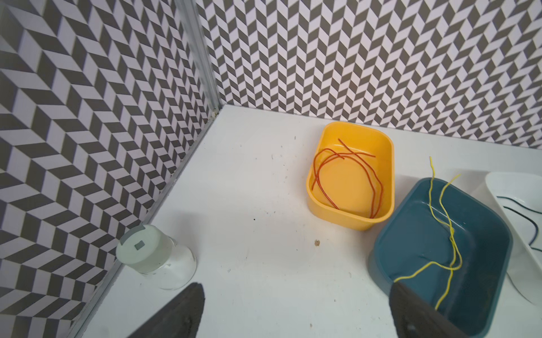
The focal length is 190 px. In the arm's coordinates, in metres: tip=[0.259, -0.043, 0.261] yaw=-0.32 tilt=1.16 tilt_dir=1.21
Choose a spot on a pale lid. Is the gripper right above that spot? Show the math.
Pale lid: pixel (143, 248)
Where the gripper would land: (275, 333)
Gap right in the picture ≈ -0.176 m
Gap up in the picture ≈ 0.077 m
Picture right, in the arm's axes = (cos(yaw), sin(yaw)) = (cos(-0.32), sin(-0.32)) = (0.949, -0.315)
Picture up, in the arm's axes = (-sin(yaw), cos(yaw)) = (0.315, 0.949)
Move = gap right × picture right + gap up × picture up = -0.176 × (0.949, -0.315) + 0.077 × (0.315, 0.949) = (-0.143, 0.129) m
New position = tip + move = (0.259, -0.043) + (-0.143, 0.129) = (0.116, 0.086) m
Distance to move = √((-0.143)² + 0.129²) = 0.193 m
Lined up (within 0.02 m)? 0.193 ≥ 0.02, so no
